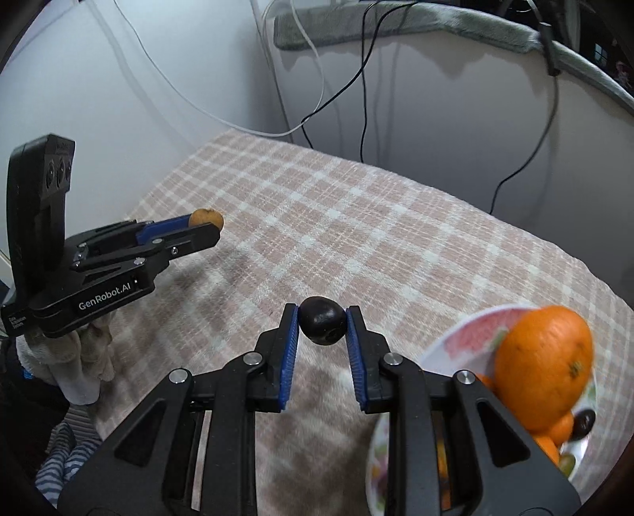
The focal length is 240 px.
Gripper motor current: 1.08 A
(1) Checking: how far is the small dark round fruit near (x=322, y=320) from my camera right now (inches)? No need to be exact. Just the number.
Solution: 4
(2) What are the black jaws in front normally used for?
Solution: Gripping
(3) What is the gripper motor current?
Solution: The gripper motor current is 1.08 A.
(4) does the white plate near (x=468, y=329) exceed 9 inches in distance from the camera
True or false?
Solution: false
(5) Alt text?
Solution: Gripper holding a dark round item over checked cloth
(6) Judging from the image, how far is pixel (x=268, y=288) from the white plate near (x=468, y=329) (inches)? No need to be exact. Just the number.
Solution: 6
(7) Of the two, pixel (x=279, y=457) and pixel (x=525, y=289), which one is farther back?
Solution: pixel (x=525, y=289)
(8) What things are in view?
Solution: Black grippers, a plate of oranges and other fruit, small dark and brown round items, a checked cloth, cables and a gloved hand are in view.
